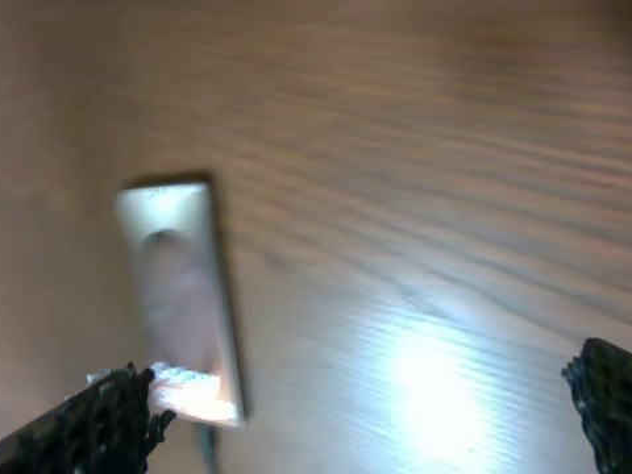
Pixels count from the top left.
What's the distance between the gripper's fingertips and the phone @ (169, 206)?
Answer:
21.2 cm
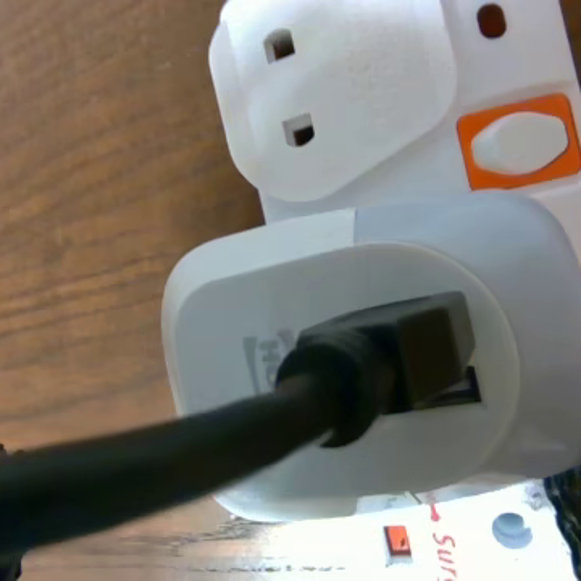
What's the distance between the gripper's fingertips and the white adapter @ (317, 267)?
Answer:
4.3 cm
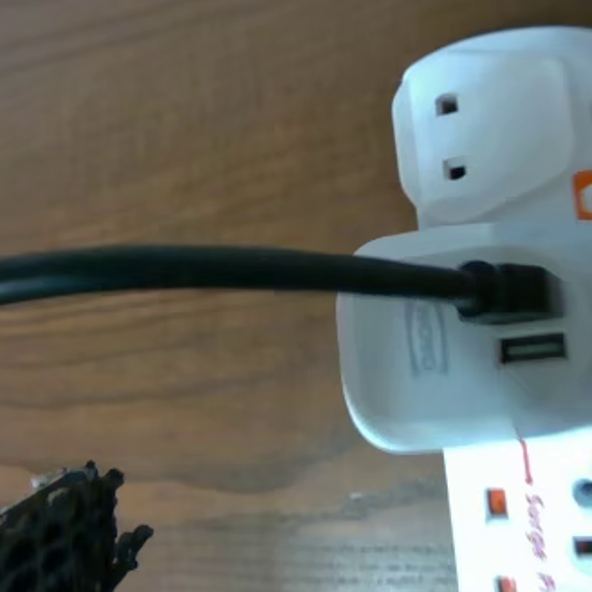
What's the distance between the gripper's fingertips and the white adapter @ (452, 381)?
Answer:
3.4 cm
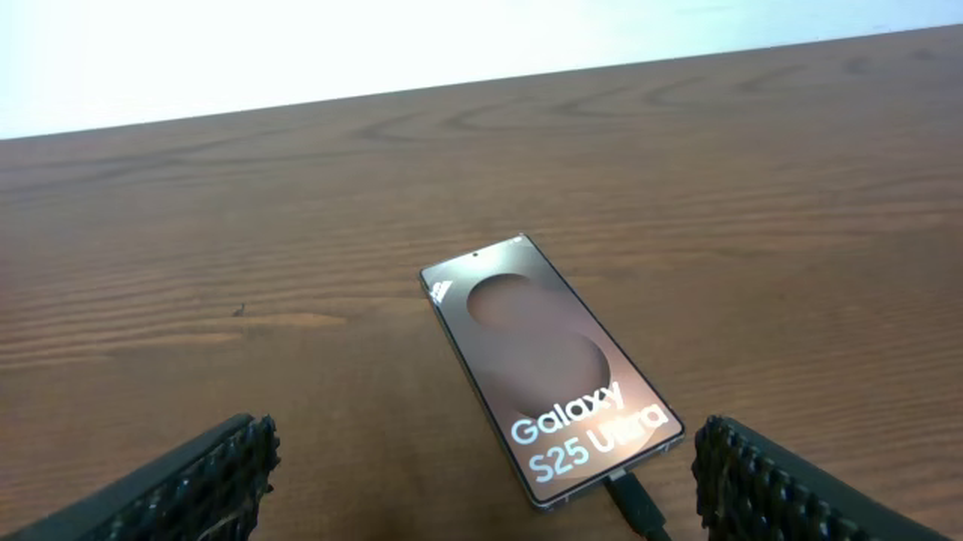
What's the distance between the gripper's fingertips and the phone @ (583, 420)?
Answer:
14.4 cm
